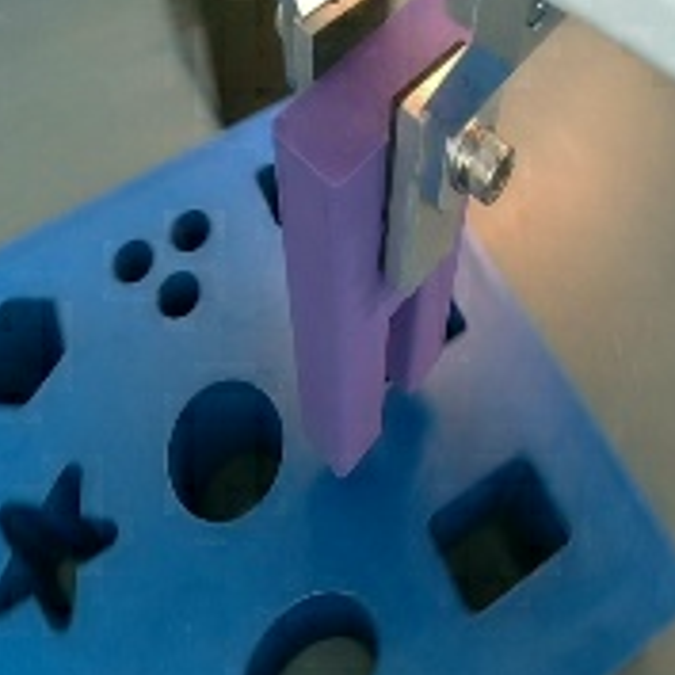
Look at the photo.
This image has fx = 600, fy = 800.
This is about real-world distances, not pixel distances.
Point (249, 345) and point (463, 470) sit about 0.091m from each other.
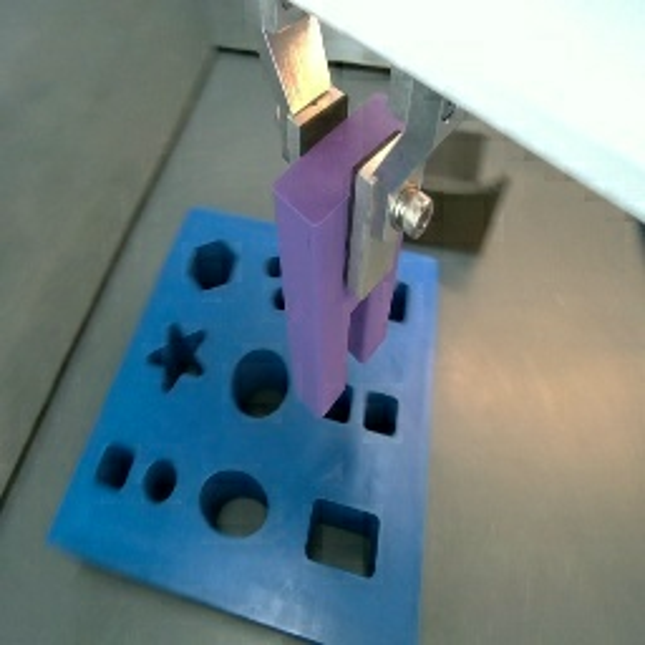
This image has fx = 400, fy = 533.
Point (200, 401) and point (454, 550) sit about 0.203m from each other.
